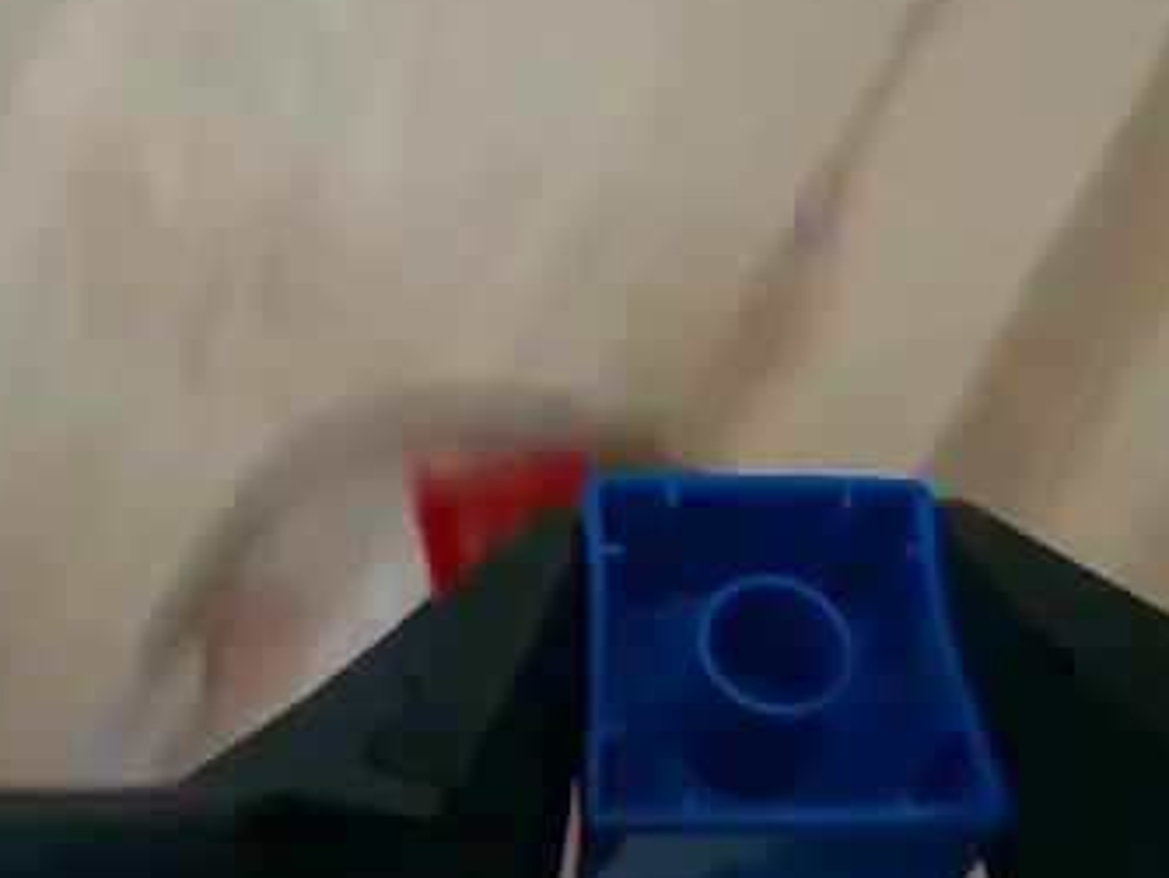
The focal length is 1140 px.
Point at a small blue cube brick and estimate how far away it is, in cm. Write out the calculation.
Location: (785, 778)
Opposite edges: (589, 692), (964, 692)
Apparent size = 964 - 589 = 375 px
Physical size: about 2.9 cm
Distance = focal length * physical size / apparent size = 1140 * 2.9 / 375 = 8.8 cm
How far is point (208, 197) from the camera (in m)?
0.215
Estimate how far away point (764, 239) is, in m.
0.221
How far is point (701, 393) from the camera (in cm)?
22.2
